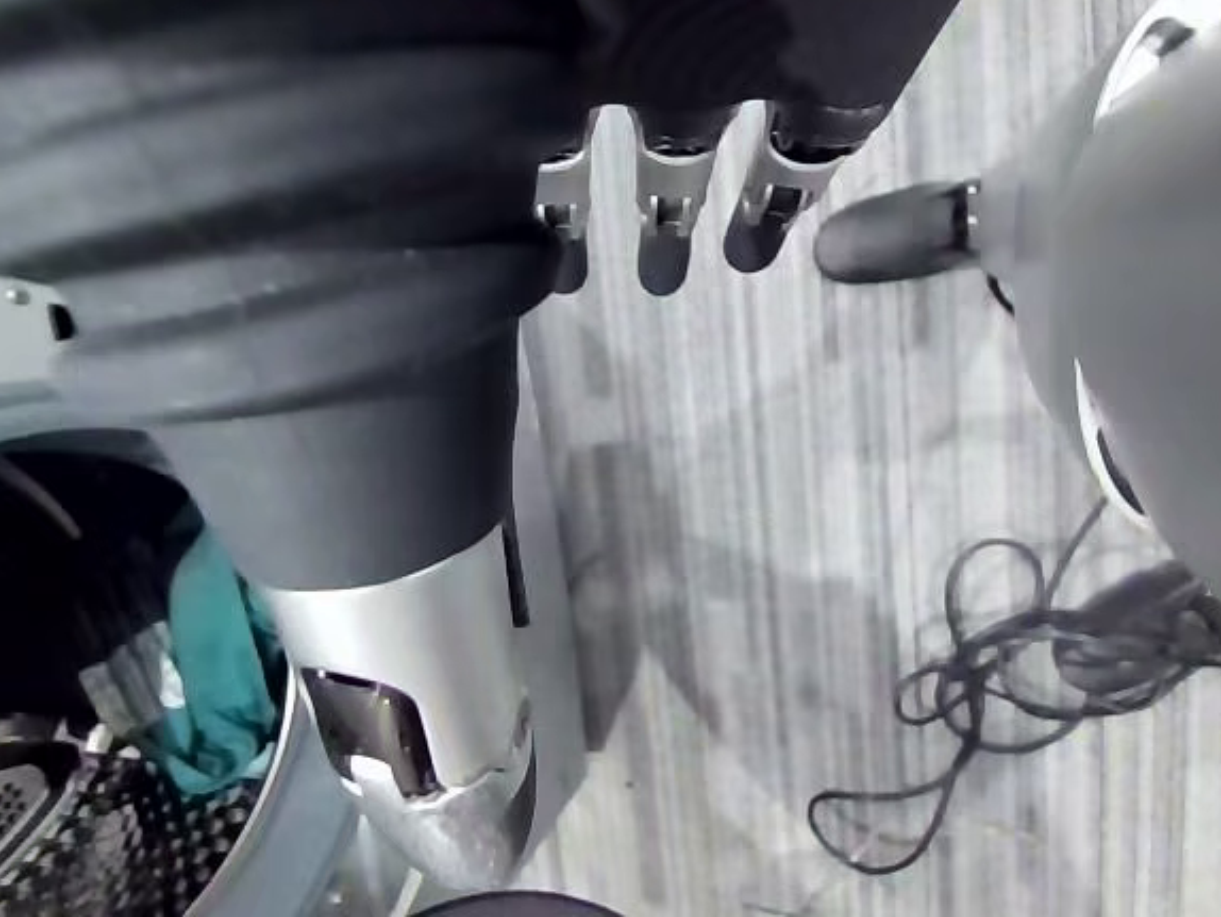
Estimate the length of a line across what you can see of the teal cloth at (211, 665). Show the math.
True size ≈ 6.8 cm
Opposite edges: (171, 657), (273, 677)
Size in pixels = sqrt((273 - 171)^2 + (677 - 657)^2) = 104 px
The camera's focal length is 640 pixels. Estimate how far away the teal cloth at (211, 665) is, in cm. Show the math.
Distance from the camera = focal length * true size / size in pixels = 640 * 6.8 / 104 = 41.8 cm
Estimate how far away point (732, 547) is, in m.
0.600
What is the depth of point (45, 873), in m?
0.415
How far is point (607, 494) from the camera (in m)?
0.644
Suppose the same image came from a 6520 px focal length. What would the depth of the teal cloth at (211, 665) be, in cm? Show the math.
Distance from the camera = focal length * true size / size in pixels = 6520 * 6.8 / 104 = 426.3 cm
